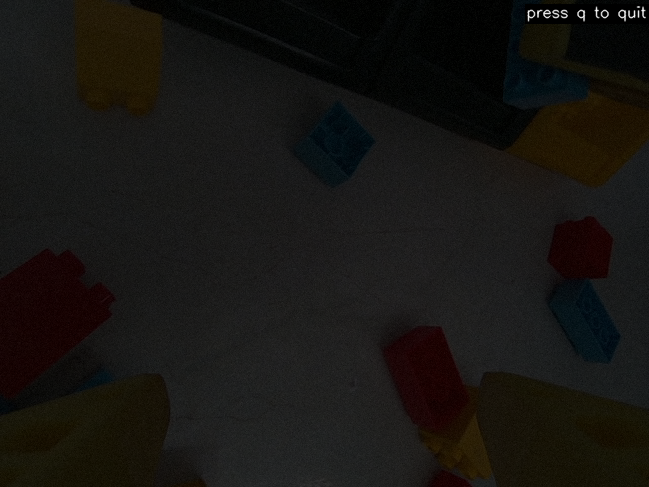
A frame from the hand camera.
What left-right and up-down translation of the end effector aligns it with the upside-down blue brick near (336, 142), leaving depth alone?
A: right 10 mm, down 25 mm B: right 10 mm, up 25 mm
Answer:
B
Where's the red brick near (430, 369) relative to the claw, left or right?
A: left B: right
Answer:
B
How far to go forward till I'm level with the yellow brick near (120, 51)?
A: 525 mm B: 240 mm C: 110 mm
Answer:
C
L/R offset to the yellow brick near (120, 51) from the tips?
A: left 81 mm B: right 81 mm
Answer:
A
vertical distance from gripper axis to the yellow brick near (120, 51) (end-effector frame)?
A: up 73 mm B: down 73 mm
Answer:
A
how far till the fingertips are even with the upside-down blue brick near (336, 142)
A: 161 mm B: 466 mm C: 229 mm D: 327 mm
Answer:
A
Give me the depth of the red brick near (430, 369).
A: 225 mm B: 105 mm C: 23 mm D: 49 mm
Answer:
A
